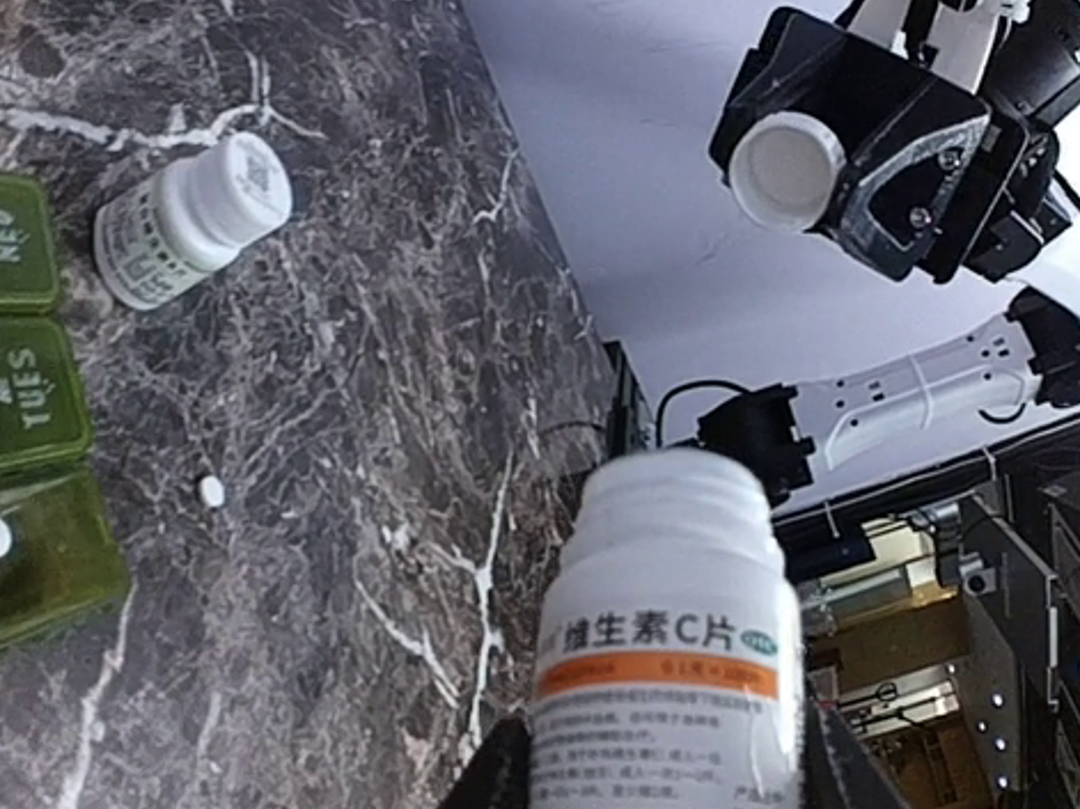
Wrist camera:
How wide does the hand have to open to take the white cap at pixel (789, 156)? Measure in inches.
Around 1.1 inches across.
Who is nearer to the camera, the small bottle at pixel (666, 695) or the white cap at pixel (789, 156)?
The small bottle.
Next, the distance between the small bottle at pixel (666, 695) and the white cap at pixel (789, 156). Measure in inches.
About 5.8 inches, straight-line.
